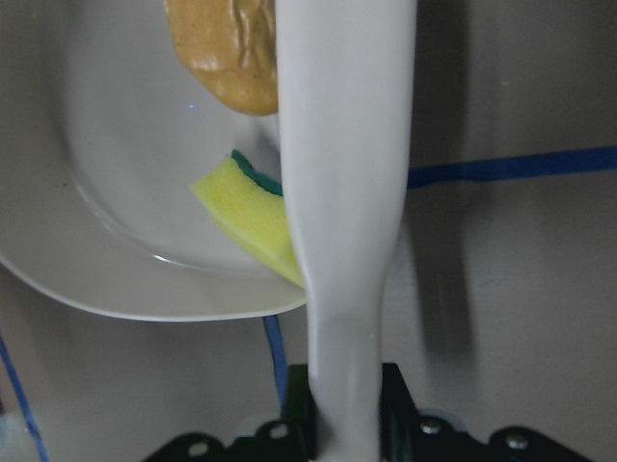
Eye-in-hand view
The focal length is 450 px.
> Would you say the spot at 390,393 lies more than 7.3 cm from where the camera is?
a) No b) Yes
b
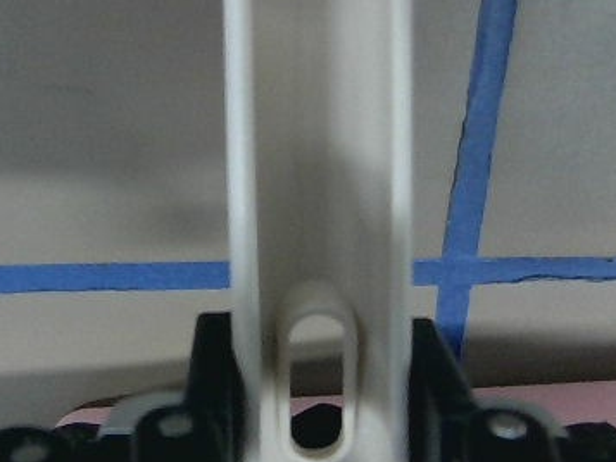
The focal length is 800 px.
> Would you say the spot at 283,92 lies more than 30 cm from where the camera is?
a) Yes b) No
b
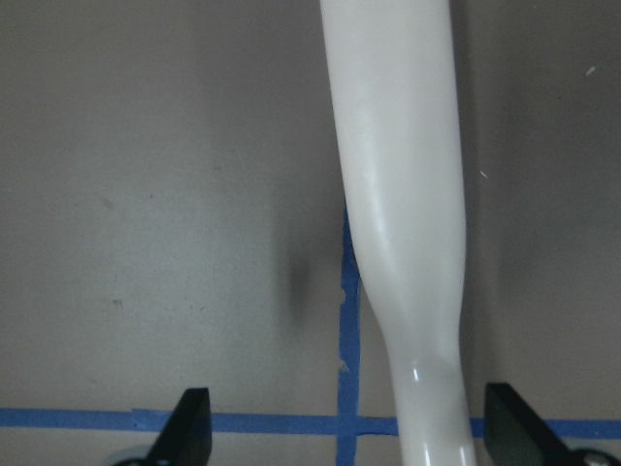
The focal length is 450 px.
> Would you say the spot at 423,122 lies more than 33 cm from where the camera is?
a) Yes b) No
b
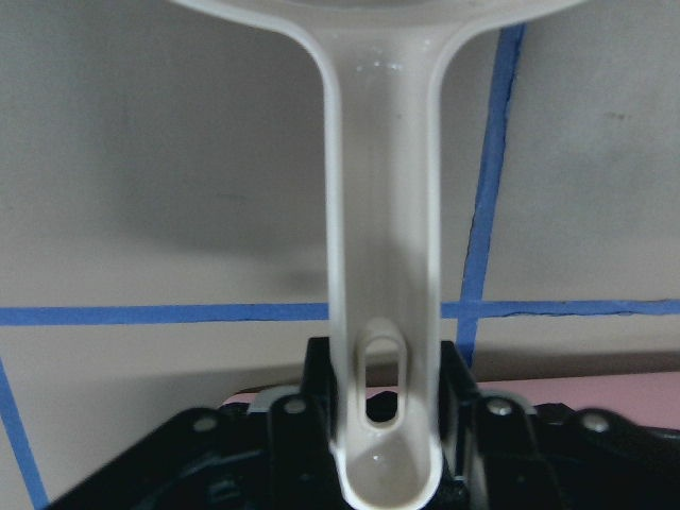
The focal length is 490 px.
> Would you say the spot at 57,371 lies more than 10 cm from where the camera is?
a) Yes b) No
a
